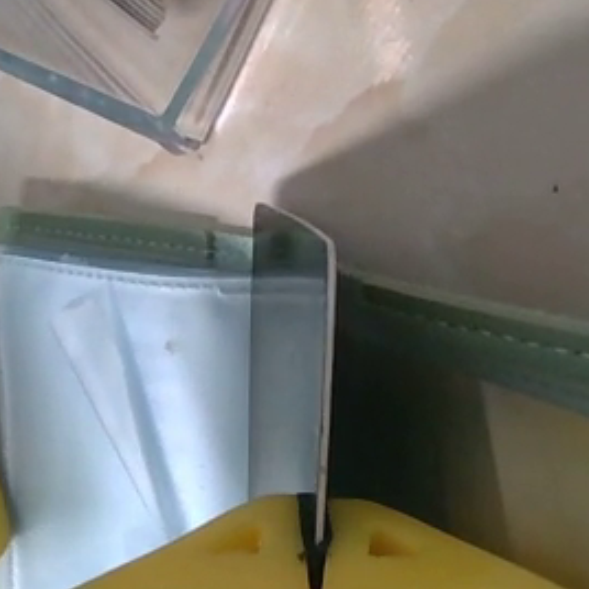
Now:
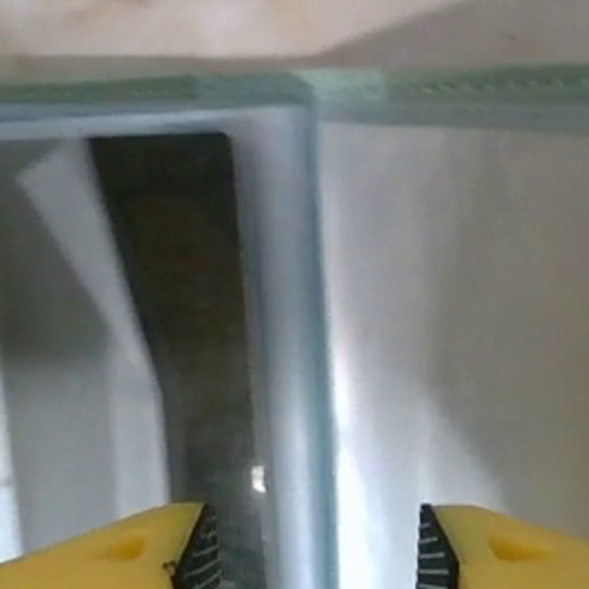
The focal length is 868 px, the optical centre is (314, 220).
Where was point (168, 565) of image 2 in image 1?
on the gripper
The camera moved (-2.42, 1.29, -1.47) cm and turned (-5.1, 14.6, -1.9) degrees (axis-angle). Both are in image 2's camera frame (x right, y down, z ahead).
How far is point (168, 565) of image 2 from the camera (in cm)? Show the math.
In image 1: it moves with the camera, so can't triangulate
Depth by eye ≈ 7.5 cm
